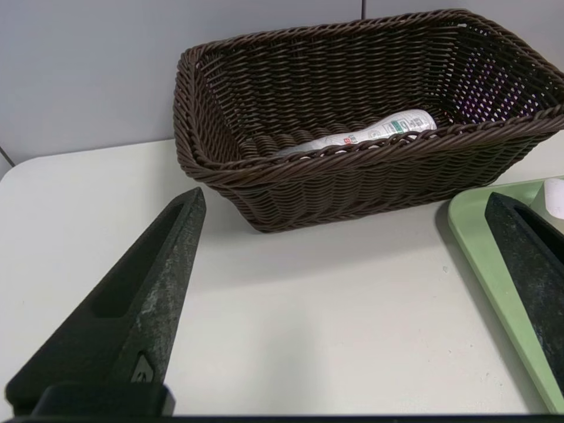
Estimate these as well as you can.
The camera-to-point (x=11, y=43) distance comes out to 36.2 cm.
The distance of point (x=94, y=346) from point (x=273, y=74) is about 35.2 cm.
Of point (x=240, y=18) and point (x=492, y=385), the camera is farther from point (x=240, y=18).
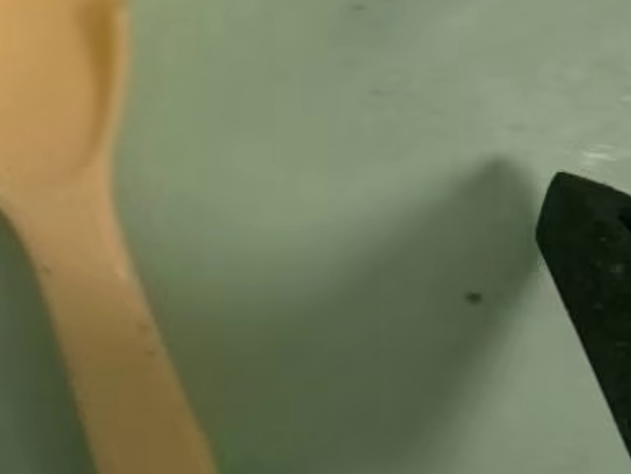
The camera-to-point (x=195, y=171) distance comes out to 13.5 cm.
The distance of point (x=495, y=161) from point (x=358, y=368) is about 3.1 cm.
